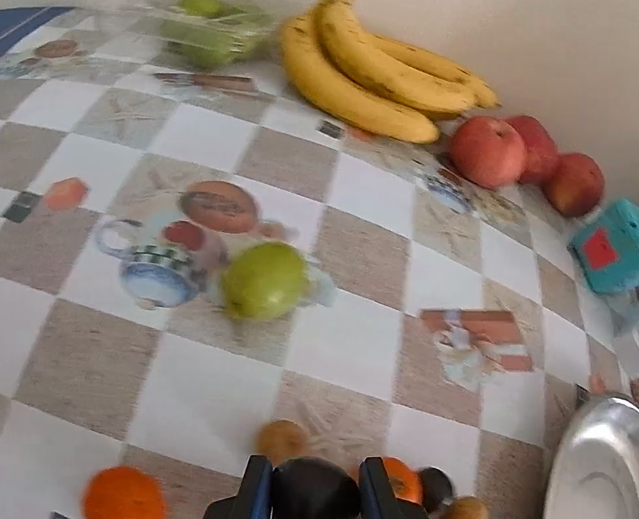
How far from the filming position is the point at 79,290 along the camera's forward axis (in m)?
0.194

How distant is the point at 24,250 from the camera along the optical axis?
0.640 feet

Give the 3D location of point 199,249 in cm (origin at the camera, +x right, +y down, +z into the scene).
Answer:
(-7.0, -0.8, 23.2)

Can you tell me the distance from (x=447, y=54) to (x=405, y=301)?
1.051 ft

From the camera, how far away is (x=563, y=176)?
395 millimetres

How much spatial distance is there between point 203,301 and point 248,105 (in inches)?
7.35

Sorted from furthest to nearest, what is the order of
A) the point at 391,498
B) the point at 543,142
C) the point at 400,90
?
the point at 543,142
the point at 400,90
the point at 391,498

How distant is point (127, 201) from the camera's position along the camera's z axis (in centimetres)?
23.5

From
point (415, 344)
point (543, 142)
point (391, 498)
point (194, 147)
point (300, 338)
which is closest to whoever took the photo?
point (391, 498)

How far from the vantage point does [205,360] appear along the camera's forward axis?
0.196 metres

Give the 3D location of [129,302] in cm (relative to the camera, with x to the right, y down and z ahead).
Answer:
(-10.2, 1.9, 20.0)

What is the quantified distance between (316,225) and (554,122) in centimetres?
37.1

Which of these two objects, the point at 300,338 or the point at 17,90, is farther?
the point at 17,90

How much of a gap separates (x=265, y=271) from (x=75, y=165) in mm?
164

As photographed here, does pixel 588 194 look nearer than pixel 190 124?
No

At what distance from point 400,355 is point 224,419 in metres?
0.112

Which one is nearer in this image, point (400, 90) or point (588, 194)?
point (400, 90)

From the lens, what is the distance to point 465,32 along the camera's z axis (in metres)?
0.383

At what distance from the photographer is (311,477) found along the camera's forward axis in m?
0.101

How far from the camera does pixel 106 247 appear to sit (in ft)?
0.700

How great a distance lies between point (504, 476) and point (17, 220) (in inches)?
13.91

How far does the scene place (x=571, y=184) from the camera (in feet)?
1.279

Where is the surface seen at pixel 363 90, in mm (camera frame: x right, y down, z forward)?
(38, -151, 333)
